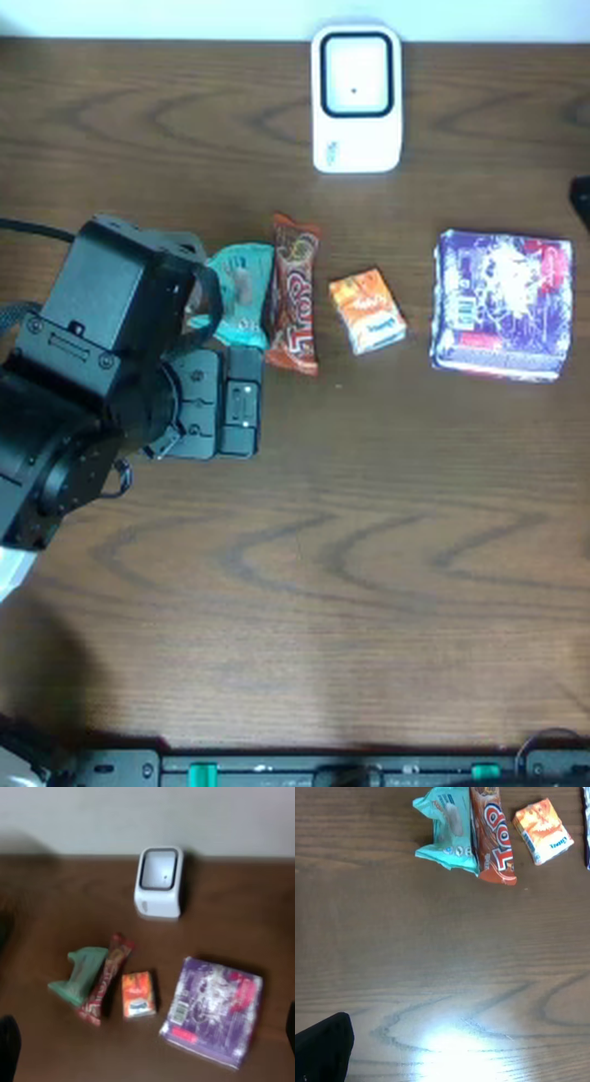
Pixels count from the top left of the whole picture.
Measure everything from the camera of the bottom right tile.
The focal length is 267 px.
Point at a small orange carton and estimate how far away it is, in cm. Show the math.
Position in the image: (542, 830)
Endpoints: (528, 805), (556, 856)
Span in the image = sqrt((556 - 528)^2 + (856 - 805)^2) = 58 px
True span: about 7.6 cm
Depth = focal length * true span / span in the image = 267 * 7.6 / 58 = 35.0 cm
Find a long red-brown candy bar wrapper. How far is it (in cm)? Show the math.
Position in the image: (492, 836)
Endpoints: (476, 837), (508, 834)
Span in the image = sqrt((508 - 476)^2 + (837 - 834)^2) = 32 px
True span: about 4.1 cm
Depth = focal length * true span / span in the image = 267 * 4.1 / 32 = 34.2 cm
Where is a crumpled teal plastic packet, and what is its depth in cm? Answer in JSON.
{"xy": [447, 832], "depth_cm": 31.9}
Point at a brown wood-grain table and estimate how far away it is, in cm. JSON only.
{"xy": [459, 951], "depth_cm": 35.4}
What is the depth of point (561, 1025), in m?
0.367
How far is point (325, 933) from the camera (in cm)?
33.4
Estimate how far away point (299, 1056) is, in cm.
7.2
